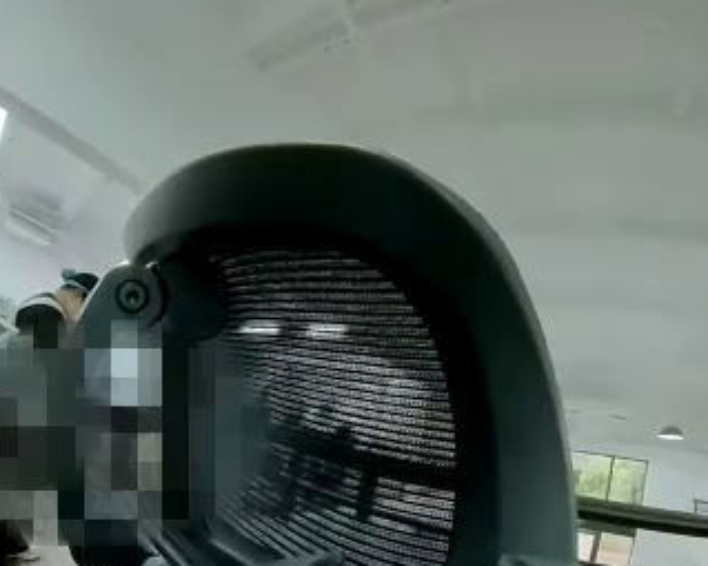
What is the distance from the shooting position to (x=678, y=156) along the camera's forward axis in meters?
2.388

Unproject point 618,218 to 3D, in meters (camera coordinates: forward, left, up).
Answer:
(3.320, -2.979, 0.952)

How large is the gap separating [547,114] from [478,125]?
647 mm

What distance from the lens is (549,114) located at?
2.780 metres

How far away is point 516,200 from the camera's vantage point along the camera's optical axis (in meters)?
3.808

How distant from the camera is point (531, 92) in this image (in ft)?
8.780

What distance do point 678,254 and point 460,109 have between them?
320.8cm

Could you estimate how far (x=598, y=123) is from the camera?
261.2cm

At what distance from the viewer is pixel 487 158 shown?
346.2 centimetres

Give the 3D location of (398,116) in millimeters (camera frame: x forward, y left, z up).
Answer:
(3398, -394, 1678)

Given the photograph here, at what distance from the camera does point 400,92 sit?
3159 millimetres

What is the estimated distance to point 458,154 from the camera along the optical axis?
3546mm

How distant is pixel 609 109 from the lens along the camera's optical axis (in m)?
2.454

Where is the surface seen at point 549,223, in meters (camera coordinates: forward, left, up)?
(3.874, -2.364, 0.866)
